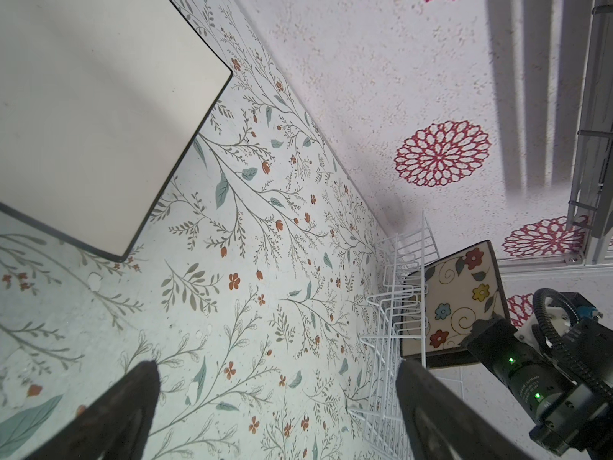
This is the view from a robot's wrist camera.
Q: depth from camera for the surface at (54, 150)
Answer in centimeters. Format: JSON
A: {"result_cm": 14.4}
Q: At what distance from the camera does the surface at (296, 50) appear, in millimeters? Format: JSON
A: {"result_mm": 433}
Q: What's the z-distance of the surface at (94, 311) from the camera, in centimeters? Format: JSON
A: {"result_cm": 16.1}
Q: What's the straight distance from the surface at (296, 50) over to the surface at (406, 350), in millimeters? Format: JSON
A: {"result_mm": 590}
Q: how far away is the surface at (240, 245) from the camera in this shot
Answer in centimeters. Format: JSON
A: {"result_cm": 28.1}
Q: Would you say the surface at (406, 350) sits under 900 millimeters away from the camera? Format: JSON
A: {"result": true}
